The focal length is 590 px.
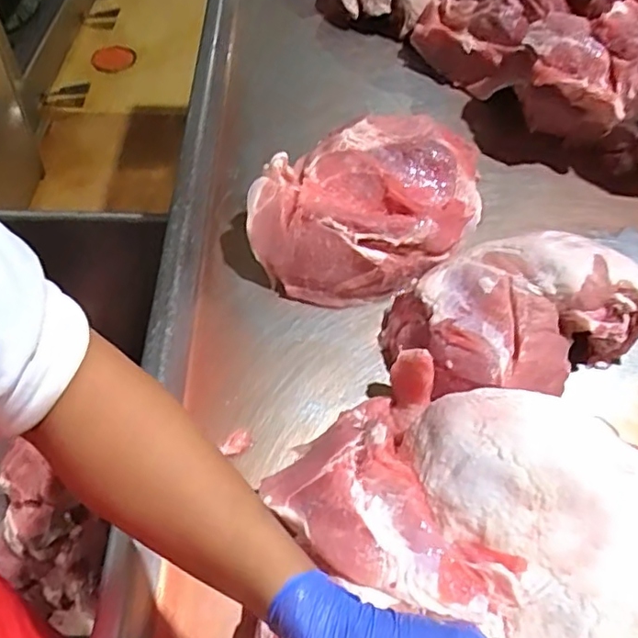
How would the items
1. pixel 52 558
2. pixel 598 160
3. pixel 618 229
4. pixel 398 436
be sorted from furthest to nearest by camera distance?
pixel 52 558, pixel 598 160, pixel 618 229, pixel 398 436

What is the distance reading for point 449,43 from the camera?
2.912ft

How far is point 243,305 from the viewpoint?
68.8 centimetres

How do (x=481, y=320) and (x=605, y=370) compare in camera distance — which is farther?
(x=605, y=370)

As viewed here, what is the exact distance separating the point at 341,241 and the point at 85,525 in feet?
2.50

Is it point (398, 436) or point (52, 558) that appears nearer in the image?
point (398, 436)

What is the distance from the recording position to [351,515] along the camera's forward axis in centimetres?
45.9

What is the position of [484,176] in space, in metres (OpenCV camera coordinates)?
(0.226, -0.194, 0.805)

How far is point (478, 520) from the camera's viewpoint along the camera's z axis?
1.512 feet

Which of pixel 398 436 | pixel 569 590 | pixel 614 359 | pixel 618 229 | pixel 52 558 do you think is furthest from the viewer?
pixel 52 558

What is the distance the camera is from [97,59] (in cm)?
231.4

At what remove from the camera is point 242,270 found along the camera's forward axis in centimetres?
70.4

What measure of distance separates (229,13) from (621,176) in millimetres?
685

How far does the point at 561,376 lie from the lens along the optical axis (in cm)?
57.4

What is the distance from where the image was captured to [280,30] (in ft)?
3.46

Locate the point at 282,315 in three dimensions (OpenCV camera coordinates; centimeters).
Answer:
(-4.2, -0.4, 67.3)

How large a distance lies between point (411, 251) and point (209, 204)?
275 millimetres

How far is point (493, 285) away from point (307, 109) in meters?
0.54

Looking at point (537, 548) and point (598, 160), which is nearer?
point (537, 548)

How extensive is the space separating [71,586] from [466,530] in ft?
2.81

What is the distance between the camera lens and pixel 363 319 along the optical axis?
674 millimetres

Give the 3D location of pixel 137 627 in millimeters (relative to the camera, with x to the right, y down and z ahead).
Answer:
(-148, 251, 480)

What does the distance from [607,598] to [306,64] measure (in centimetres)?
89.5
